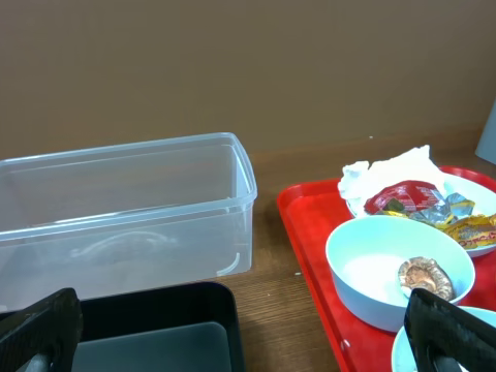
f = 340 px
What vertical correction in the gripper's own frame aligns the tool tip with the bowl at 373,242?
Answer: down 0.136 m
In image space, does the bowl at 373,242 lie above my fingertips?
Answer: yes
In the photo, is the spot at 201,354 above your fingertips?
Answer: no
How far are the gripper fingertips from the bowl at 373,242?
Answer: 0.294 m
